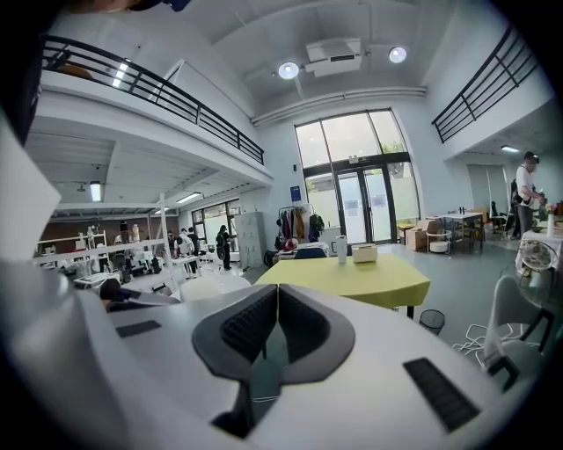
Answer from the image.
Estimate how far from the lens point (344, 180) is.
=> Approximately 3.86 metres.
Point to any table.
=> (353, 273)
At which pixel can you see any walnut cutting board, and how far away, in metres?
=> The camera can't see the walnut cutting board from here.
